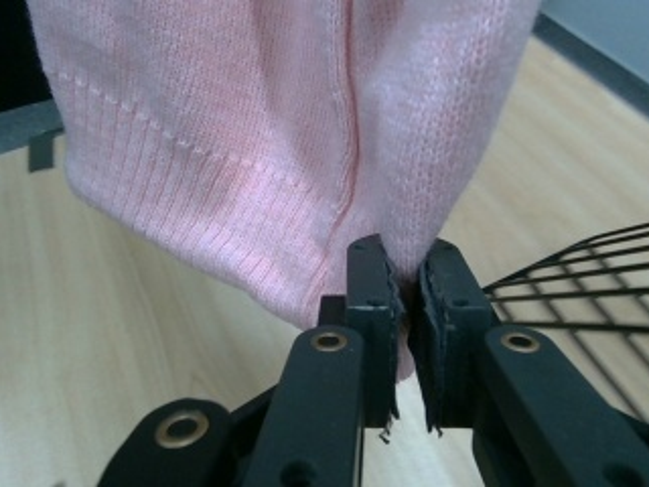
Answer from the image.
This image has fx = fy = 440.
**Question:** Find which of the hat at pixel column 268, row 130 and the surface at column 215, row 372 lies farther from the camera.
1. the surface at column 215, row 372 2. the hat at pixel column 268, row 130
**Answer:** 1

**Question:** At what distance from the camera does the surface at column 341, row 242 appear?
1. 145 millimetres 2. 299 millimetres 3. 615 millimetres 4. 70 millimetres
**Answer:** 1

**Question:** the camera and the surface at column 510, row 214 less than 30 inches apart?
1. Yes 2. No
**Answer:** 1

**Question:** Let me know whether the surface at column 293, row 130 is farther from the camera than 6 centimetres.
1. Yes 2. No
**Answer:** 1

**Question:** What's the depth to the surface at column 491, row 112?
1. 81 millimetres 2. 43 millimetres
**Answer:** 1

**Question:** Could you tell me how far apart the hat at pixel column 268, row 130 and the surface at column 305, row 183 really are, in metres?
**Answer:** 0.022 metres

